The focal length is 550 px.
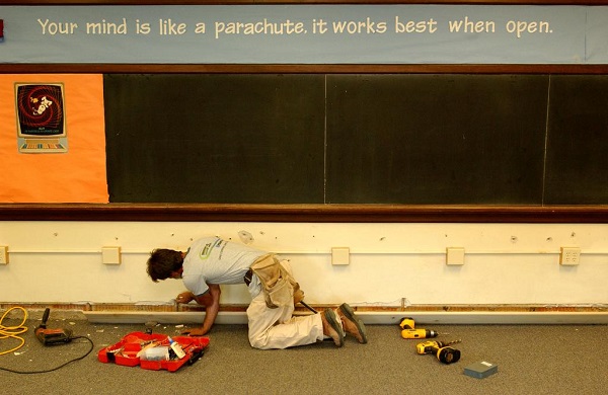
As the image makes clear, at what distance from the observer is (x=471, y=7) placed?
3.69 metres

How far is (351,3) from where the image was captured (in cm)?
369

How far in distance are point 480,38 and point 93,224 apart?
9.83ft

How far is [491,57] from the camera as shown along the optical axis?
374 cm

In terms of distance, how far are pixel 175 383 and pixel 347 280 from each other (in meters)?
1.42

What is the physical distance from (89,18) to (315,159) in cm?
182

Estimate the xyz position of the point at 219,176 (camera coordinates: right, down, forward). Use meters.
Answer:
(-0.60, -0.15, 3.86)

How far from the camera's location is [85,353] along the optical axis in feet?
11.2

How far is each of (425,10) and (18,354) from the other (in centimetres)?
346

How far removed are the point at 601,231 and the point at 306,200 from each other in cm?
211

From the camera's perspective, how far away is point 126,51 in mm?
3760

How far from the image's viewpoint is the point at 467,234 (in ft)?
12.8

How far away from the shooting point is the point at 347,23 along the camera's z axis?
371 cm

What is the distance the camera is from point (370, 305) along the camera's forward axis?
396 centimetres

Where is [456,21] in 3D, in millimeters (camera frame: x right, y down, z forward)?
(1033, -1191, 3703)

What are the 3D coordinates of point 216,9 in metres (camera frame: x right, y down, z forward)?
(-0.60, -1.28, 3.71)

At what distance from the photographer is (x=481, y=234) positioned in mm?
3891

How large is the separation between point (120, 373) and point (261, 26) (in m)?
2.38
